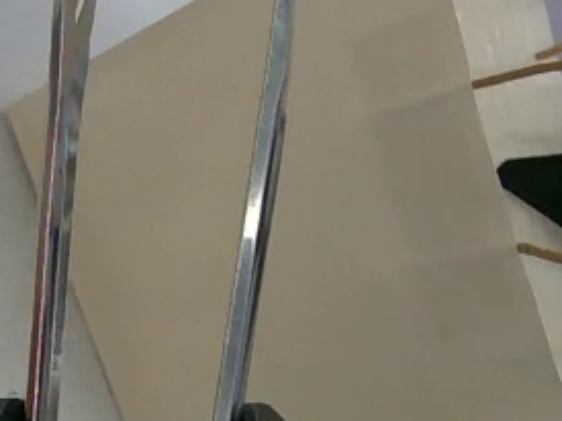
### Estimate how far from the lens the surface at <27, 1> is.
60 centimeters

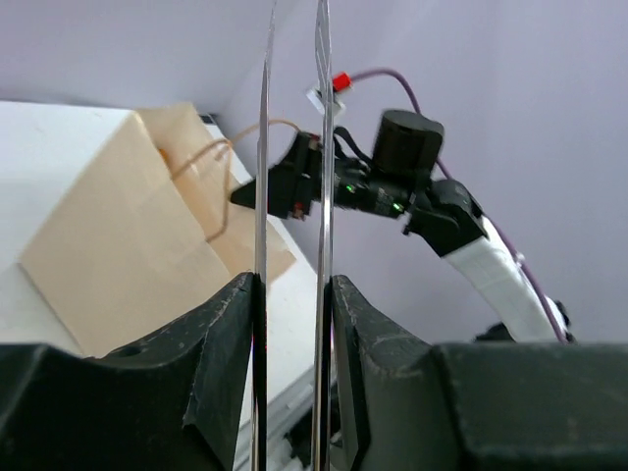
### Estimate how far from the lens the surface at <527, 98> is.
71 centimeters

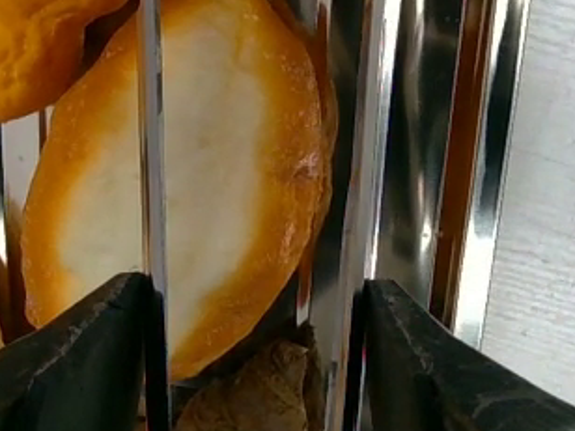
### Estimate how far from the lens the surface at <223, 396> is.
26 centimeters

